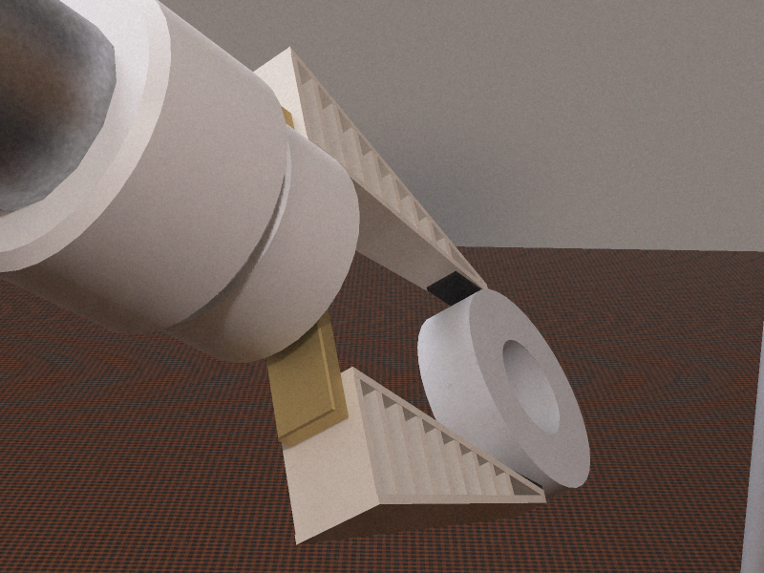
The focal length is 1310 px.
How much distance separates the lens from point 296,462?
307 millimetres

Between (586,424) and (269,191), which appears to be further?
(586,424)

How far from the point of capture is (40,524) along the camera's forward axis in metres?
2.203

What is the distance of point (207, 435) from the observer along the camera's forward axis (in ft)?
8.570

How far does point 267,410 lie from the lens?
108.47 inches

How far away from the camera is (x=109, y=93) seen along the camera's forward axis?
26.0cm

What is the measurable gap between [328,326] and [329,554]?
72.71 inches

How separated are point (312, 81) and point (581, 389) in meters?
2.600

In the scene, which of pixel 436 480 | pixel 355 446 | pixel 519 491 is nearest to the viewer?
pixel 355 446

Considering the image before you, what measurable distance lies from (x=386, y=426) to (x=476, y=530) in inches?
76.34

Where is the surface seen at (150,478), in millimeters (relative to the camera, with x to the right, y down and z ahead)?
(-423, 352, 2396)

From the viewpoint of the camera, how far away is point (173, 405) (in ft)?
9.104

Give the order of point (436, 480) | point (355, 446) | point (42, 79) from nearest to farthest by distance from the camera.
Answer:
point (42, 79) → point (355, 446) → point (436, 480)

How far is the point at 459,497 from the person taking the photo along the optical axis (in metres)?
0.329

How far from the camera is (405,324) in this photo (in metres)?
3.389

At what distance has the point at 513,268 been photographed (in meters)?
3.983

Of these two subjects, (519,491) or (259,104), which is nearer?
(259,104)

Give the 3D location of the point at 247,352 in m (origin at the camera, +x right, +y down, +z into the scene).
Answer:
(-0.032, 0.016, 0.309)

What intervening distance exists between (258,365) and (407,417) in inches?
107.71

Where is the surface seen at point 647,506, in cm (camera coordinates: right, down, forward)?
(46.8, 38.8, 231.0)

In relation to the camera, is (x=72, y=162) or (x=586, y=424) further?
(x=586, y=424)

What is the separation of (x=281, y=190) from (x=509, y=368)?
0.155 metres

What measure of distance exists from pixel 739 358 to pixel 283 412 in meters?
2.977
